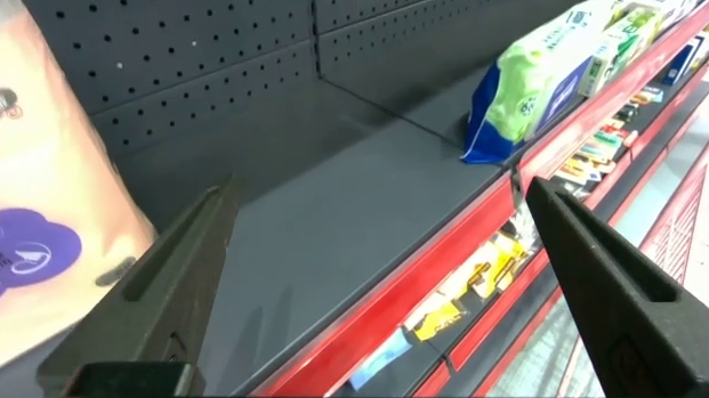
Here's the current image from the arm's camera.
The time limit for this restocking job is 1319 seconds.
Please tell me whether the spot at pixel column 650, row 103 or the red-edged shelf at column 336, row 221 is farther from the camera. The spot at pixel column 650, row 103
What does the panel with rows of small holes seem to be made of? Painted metal
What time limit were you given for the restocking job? The time limit is 1319 seconds.
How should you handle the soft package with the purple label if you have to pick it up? Grip it gently and avoid snagging or piercing its thin wrapping with the gripper tips.
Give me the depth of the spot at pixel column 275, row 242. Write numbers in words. Thirty-two centimetres
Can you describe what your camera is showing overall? My two dark gripper fingers are reaching toward a mostly empty dark grey store shelf with a red front edge. A soft peach-coloured package with a purple label is on the left, and some green, white and blue packages stand farther along the shelf. Lower shelves with assorted small products are visible on the right.
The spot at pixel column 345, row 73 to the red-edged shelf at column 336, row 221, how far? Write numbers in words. Twenty-nine centimetres
